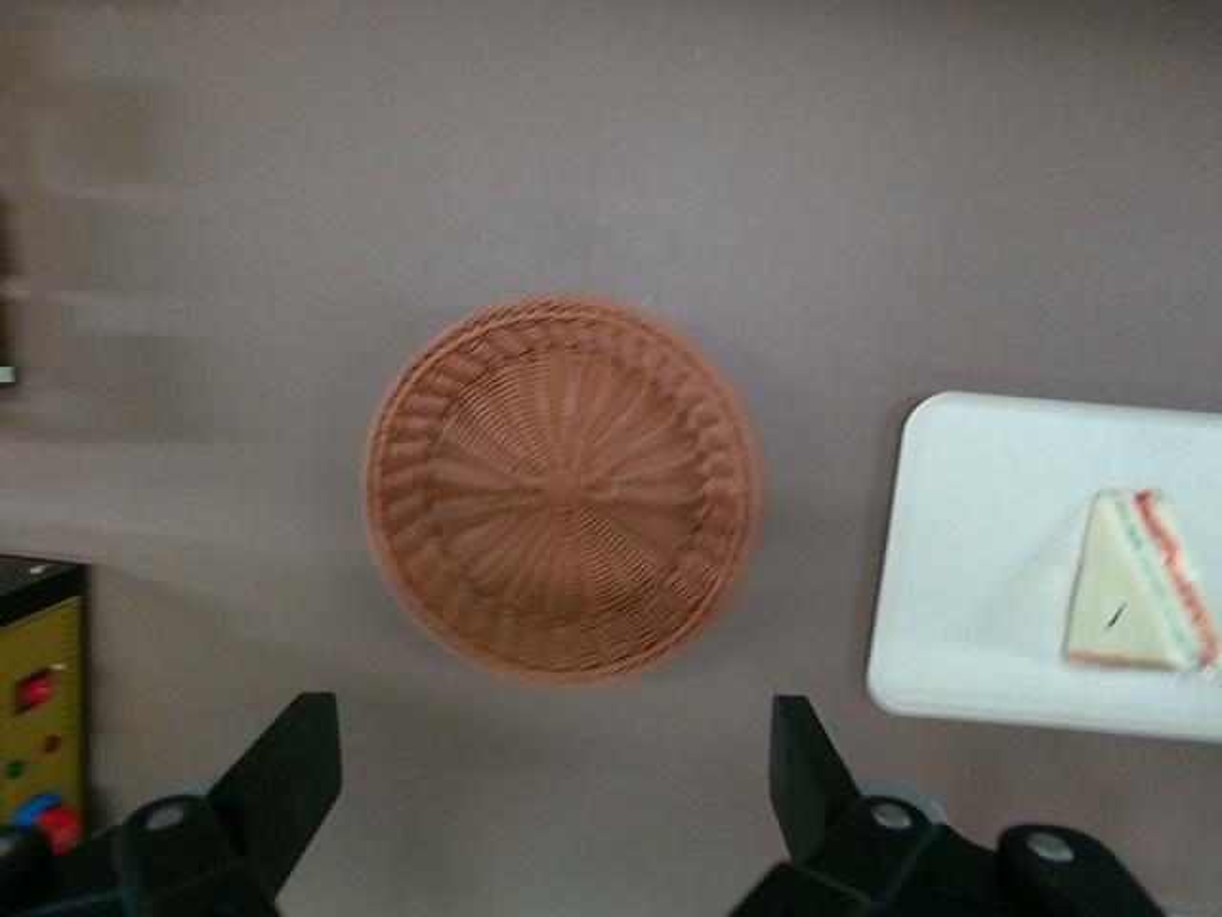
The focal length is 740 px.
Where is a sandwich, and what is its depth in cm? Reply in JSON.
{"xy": [1135, 610], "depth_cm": 60.2}
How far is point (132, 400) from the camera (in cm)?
59.9
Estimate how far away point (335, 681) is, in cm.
63.3
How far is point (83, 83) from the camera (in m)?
0.562
